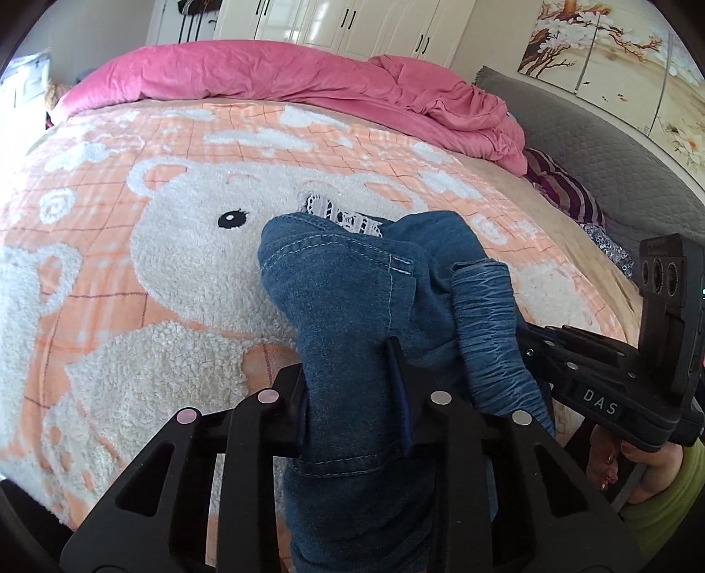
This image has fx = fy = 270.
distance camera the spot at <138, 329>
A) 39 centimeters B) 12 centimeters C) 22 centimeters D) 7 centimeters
B) 12 centimeters
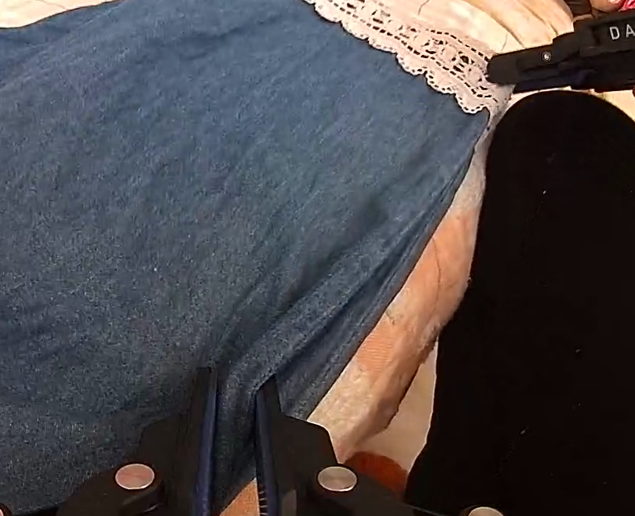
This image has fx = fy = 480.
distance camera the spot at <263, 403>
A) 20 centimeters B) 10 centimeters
B) 10 centimeters
